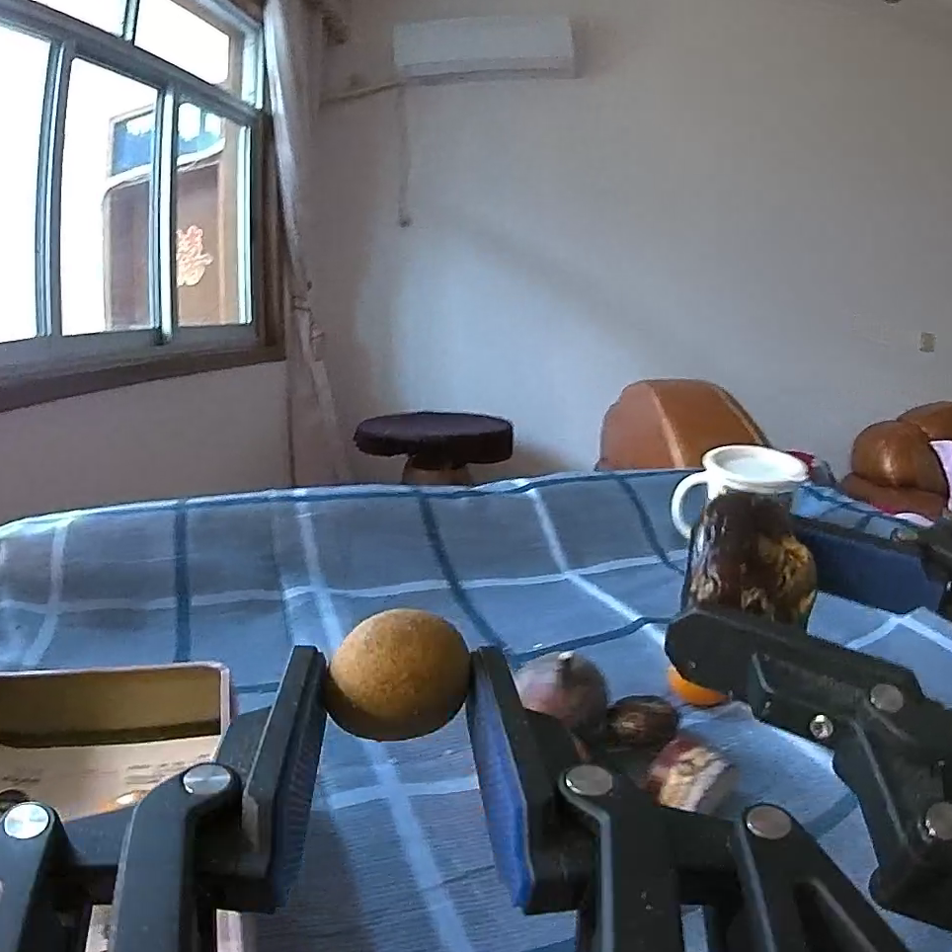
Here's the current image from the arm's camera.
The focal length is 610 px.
> Grasp planning: width of the round brown fruit at 397,679?
3 centimetres
> Which lies at the greater depth: the round brown fruit at 397,679 or the stool at 436,443?
The stool
